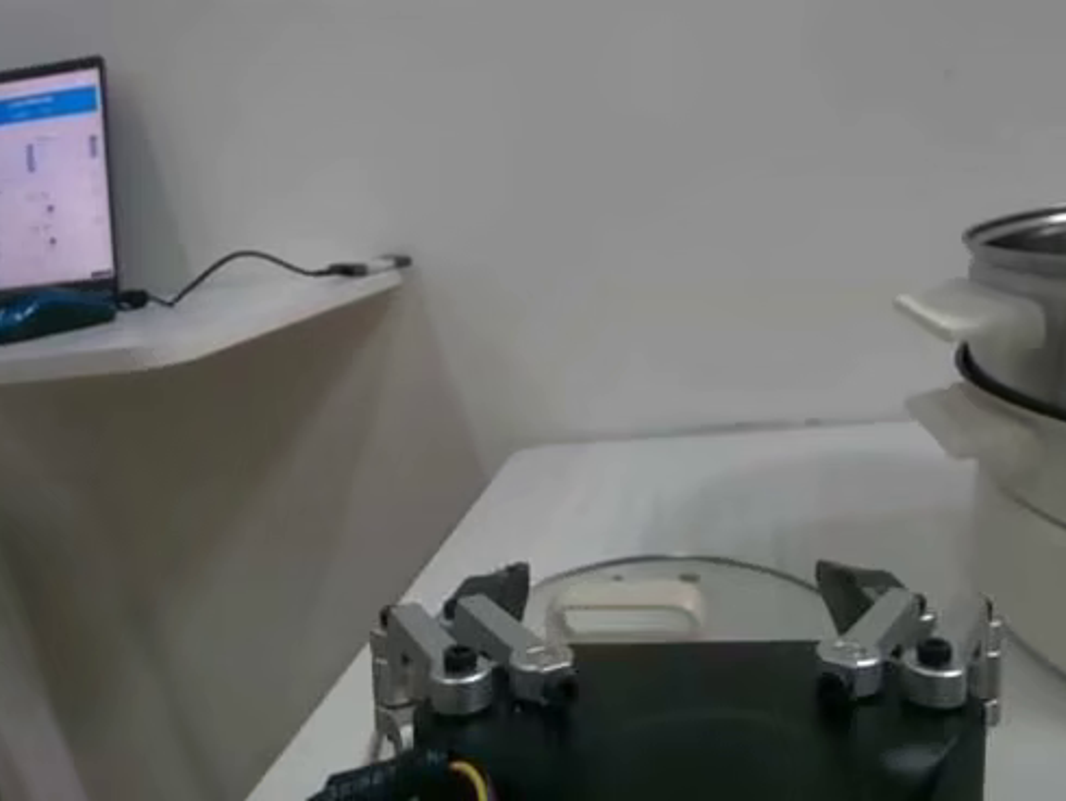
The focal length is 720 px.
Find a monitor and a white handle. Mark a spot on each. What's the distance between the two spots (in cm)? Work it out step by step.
Monitor: at (25, 210), depth ~ 75.1 cm
White handle: at (967, 312), depth ~ 33.8 cm
Offset across the image ~ 82.4 cm
Depth offset = 75.1 - 33.8 = 41.3 cm
Straight-line distance = sqrt(offset across the image**2 + depth offset**2) = sqrt(82.4**2 + 41.3**2) = 92.2 cm
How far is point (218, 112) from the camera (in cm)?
74.9
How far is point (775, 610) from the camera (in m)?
0.452
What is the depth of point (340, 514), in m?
0.865
